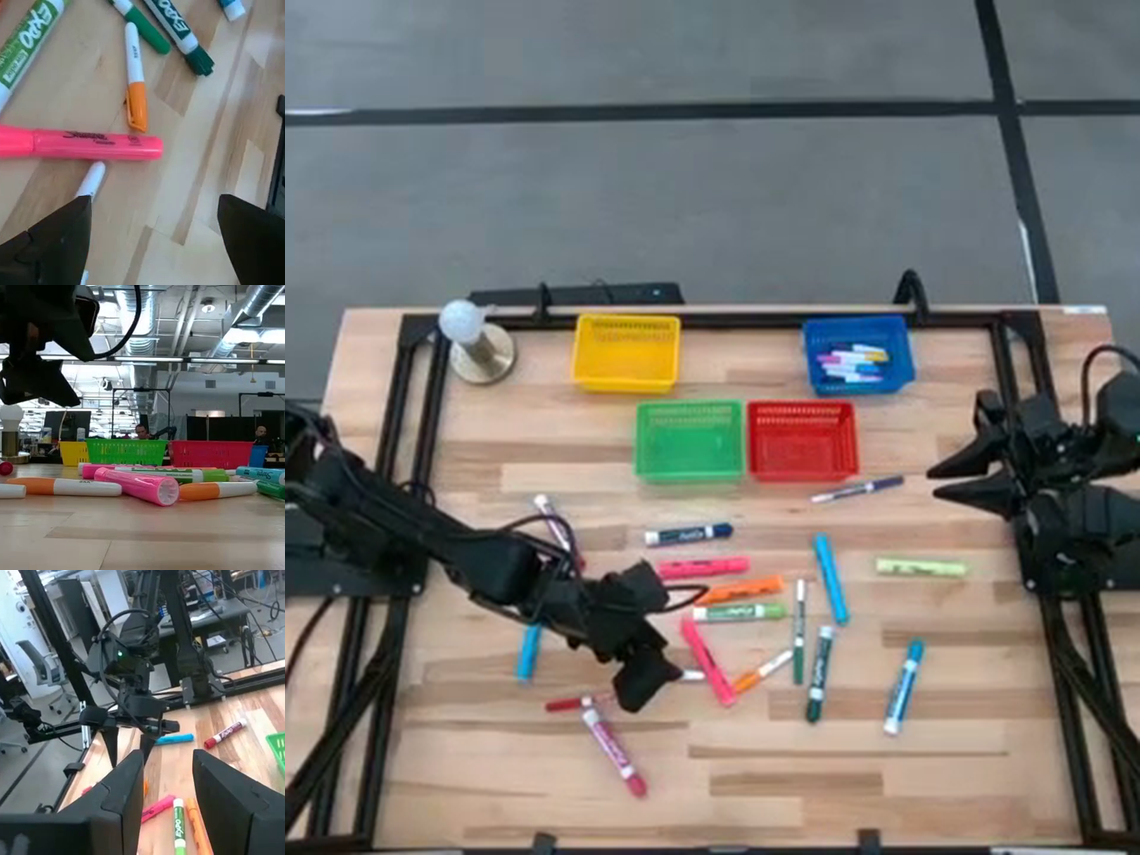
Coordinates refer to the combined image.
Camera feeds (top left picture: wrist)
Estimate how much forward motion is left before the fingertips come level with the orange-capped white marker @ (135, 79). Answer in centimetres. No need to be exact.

Around 12 cm.

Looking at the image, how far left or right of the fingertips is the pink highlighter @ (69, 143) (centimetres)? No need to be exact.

Left 5 cm.

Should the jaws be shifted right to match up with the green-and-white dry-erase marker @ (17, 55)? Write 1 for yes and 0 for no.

0

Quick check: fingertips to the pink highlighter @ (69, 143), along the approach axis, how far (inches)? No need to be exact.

Around 3 in.

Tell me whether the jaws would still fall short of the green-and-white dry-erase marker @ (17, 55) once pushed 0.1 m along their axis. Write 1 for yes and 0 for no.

0

